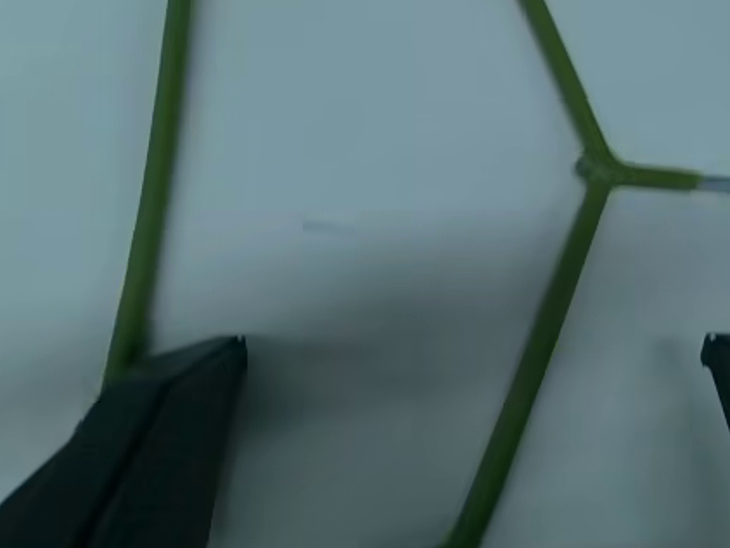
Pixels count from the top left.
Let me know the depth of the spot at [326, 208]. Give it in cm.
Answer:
It's roughly 11.1cm from the lens.
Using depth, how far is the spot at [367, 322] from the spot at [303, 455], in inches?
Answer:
0.9in
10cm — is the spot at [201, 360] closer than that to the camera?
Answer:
Yes
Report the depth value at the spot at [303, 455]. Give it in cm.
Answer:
I'd estimate 10.0cm.
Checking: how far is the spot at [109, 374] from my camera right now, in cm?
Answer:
Close to 9.9cm.
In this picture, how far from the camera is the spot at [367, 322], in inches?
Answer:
4.2in, roughly.
